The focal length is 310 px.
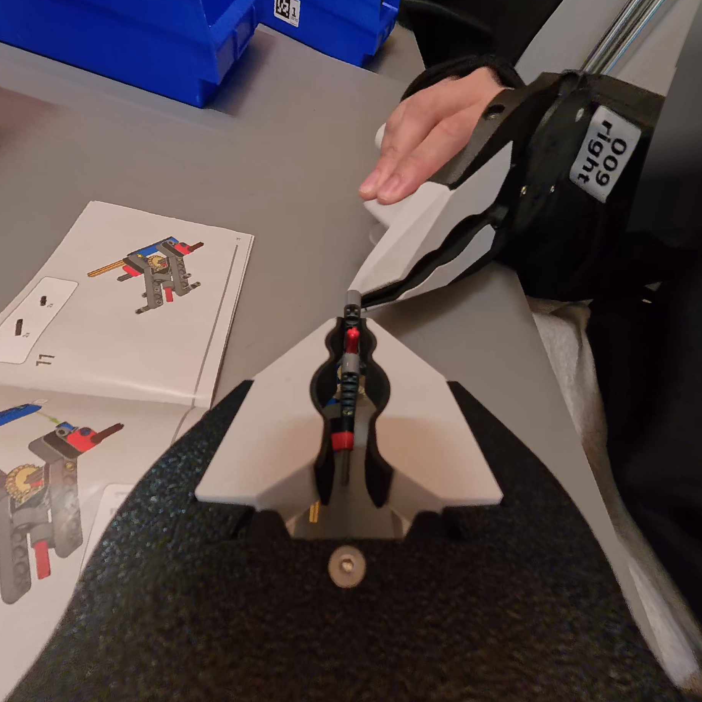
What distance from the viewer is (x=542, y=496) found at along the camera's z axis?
0.064m

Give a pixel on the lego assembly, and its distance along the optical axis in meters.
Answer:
(349, 389), 0.128 meters

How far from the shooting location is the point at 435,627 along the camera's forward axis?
4.3 cm

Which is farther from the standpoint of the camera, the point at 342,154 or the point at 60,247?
the point at 342,154

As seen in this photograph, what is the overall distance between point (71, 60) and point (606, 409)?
580 millimetres

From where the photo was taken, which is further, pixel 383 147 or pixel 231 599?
pixel 383 147

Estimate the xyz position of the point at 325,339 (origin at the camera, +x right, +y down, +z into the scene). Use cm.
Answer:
(-1.0, -0.5, 11.7)

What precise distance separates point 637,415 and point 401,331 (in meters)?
0.219

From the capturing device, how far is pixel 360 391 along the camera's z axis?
0.189 metres

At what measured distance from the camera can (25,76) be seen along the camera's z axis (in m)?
0.249

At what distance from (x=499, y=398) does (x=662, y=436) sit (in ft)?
0.444

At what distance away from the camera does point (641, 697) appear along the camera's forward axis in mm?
39

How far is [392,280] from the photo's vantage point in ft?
0.485

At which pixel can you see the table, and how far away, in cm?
[260, 155], 28.3 cm

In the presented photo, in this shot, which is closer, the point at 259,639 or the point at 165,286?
the point at 259,639

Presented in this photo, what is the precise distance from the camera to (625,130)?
0.153 m

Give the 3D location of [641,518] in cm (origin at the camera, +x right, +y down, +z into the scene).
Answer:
(22.7, 13.1, 23.9)

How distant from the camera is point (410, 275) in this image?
0.160m

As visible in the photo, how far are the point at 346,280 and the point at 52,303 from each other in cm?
17.4
